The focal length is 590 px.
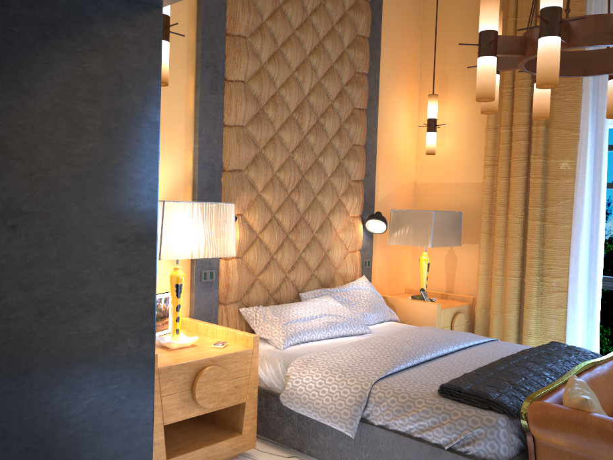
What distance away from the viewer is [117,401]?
2034 mm

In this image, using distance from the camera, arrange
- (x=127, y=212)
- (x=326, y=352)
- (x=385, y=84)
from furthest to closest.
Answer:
1. (x=385, y=84)
2. (x=326, y=352)
3. (x=127, y=212)

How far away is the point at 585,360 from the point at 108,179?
2.90 m

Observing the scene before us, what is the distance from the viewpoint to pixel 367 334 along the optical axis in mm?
4206

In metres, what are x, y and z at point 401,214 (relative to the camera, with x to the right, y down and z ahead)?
(0.79, -0.13, 4.94)

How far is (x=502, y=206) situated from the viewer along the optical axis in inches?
191

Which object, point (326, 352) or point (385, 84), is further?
point (385, 84)

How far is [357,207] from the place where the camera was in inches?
191

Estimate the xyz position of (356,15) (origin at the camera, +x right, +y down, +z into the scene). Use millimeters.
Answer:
(397, -1709, 4732)

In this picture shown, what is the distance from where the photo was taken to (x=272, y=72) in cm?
410

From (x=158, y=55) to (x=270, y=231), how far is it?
2.17 m

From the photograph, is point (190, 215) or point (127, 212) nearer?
point (127, 212)

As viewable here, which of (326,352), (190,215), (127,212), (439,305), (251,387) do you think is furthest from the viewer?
(439,305)

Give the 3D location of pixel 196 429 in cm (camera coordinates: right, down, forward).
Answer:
(-61, 111, 328)

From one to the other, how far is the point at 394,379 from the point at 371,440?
0.33 m

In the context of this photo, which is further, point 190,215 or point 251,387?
point 251,387

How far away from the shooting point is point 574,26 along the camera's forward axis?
8.42 feet

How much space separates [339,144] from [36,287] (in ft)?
10.4

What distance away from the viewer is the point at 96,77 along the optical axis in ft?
6.31

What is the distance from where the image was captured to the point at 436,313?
4713 millimetres

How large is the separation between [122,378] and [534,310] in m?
3.59

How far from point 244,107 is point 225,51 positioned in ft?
1.22

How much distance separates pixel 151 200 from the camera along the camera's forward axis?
2096 millimetres
